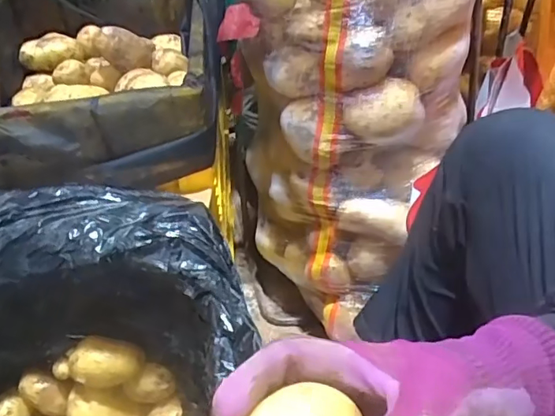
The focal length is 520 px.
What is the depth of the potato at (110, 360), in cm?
57.1
